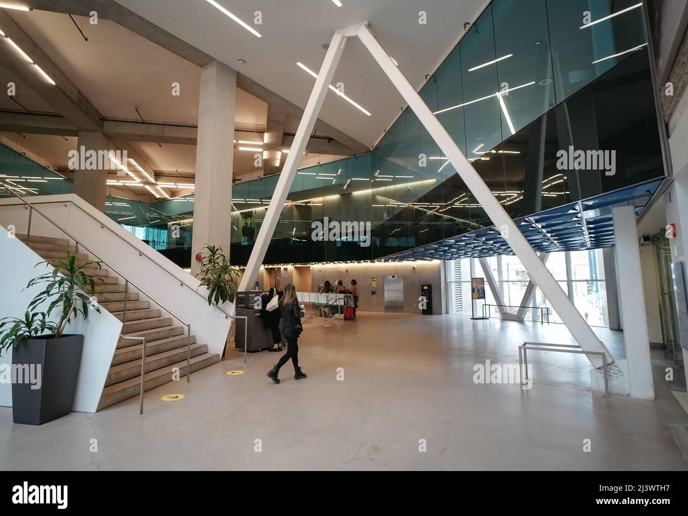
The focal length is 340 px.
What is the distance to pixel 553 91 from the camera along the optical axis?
17.7 feet

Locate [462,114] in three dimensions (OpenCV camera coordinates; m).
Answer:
(2.77, -3.35, 8.05)

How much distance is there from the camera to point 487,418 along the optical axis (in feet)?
13.7

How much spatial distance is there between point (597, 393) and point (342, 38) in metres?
8.82

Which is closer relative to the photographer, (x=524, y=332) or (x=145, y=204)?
(x=524, y=332)

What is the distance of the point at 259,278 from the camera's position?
24.4 meters

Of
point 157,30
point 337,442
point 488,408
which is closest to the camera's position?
point 337,442

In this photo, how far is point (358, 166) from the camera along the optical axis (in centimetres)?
1778

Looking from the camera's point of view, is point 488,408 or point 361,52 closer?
point 488,408

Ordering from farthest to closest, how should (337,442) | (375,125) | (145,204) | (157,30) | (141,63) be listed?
(145,204), (375,125), (141,63), (157,30), (337,442)

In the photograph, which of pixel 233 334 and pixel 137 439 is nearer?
pixel 137 439

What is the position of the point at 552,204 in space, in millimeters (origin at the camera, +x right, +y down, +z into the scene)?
(3202, -828, 5303)

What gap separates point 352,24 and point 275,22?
6.00ft

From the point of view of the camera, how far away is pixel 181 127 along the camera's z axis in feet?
47.2

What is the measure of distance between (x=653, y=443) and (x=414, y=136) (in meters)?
9.71

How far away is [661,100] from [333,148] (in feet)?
46.0

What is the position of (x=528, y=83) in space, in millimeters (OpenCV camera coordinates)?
(3224, -3047, 6015)

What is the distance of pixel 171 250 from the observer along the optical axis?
22.1 m

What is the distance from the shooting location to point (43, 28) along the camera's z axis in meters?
9.25

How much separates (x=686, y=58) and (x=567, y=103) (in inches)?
64.9

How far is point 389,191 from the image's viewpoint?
1492 cm

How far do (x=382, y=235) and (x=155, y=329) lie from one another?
441 inches

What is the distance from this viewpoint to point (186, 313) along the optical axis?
791 cm
